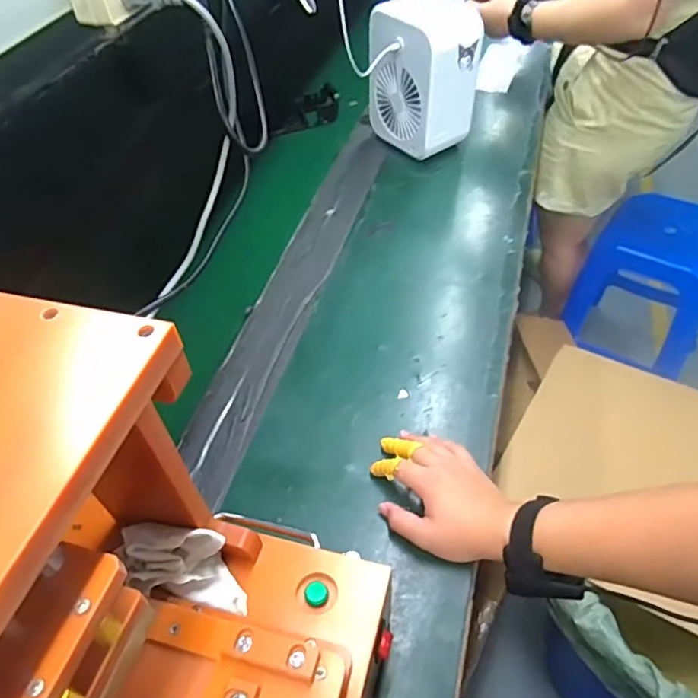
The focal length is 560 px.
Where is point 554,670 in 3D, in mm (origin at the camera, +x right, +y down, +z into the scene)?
(405, 633, 1059)

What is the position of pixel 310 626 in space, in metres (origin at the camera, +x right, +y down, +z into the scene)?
(-0.027, 0.195, 0.378)

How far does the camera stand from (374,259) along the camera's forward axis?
0.857 m

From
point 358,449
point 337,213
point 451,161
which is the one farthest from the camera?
point 451,161

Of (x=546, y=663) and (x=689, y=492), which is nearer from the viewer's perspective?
(x=689, y=492)

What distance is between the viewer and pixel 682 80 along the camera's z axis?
1.075m

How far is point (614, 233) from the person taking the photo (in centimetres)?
155.4

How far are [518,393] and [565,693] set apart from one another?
61.6 cm

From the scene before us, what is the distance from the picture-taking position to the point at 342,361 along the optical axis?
0.708m

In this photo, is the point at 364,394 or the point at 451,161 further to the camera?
the point at 451,161

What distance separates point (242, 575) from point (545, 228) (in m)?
1.314

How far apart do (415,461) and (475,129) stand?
2.502 ft

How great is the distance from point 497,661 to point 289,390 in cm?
81.6

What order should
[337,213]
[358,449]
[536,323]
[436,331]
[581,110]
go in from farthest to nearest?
1. [536,323]
2. [581,110]
3. [337,213]
4. [436,331]
5. [358,449]

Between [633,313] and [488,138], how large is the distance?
3.293 feet

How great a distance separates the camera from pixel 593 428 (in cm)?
96.7

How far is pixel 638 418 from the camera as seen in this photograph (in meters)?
0.951

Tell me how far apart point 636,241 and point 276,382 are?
3.846ft

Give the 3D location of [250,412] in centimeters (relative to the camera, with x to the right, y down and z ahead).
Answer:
(-11.6, 7.7, 65.6)

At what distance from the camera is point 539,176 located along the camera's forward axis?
4.271 ft

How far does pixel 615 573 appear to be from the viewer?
1.372ft

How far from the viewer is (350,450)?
0.619m

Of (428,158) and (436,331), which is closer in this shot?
(436,331)
